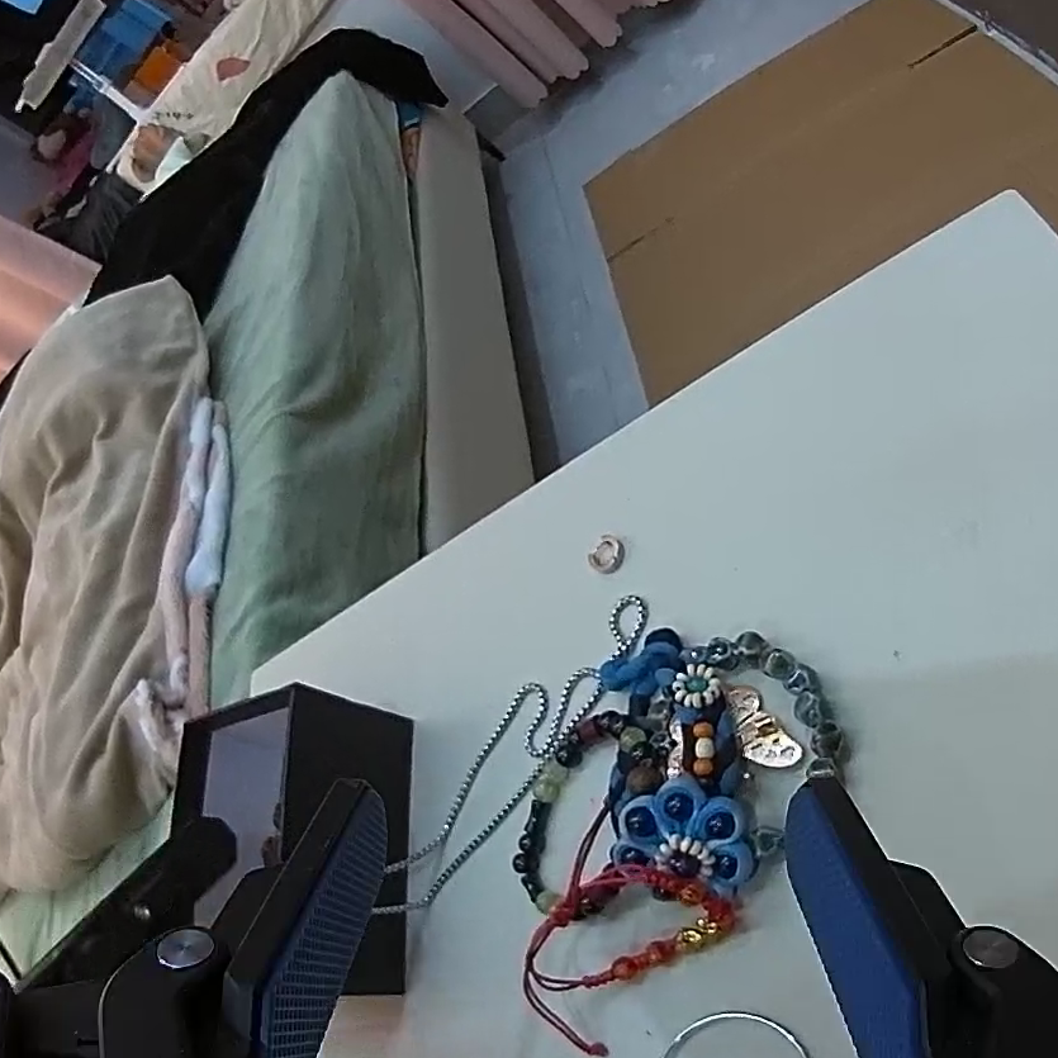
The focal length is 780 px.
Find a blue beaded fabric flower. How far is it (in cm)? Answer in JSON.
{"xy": [678, 829], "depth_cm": 20.0}
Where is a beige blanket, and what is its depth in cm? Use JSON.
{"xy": [44, 629], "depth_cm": 57.8}
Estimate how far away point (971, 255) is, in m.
0.212
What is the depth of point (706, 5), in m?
1.204
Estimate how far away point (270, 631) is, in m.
0.477
